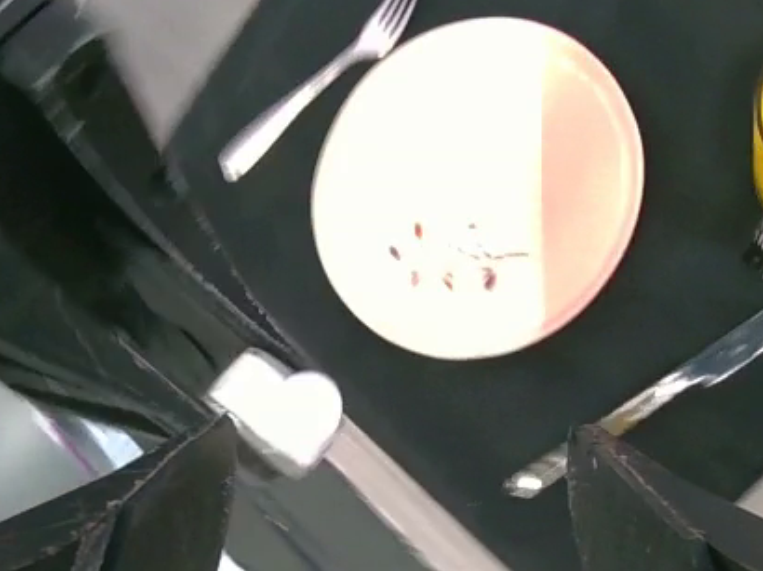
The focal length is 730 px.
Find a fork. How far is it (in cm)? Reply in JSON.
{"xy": [384, 26], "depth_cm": 48.4}
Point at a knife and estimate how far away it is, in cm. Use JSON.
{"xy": [756, 333], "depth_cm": 37.9}
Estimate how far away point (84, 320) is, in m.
0.17
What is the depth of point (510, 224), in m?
0.43
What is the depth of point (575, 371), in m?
0.41
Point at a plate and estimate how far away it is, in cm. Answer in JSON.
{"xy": [479, 179], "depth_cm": 44.4}
